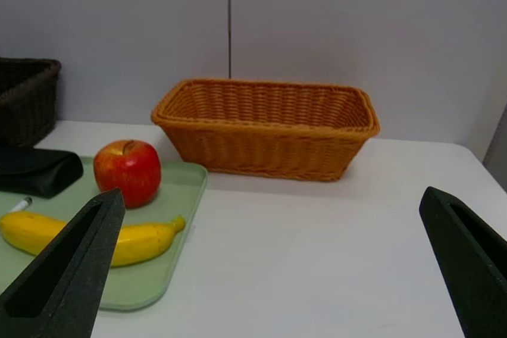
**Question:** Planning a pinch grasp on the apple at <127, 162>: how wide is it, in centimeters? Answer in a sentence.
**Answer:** To fit around the apple at <127, 162>, the fingers should spread 8 cm.

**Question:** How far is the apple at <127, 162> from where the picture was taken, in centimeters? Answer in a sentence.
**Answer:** From where the picture was taken, the apple at <127, 162> is about 43 cm away.

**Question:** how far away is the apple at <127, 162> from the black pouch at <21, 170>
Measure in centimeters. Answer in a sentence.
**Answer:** The vector from the black pouch at <21, 170> to the apple at <127, 162> has a length of 16 cm.

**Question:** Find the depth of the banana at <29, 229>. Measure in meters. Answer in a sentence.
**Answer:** Relative to the camera, the banana at <29, 229> sits at a depth of 0.38 m.

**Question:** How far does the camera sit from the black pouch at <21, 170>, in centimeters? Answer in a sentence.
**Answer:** The black pouch at <21, 170> lies at roughly 48 cm from the camera.

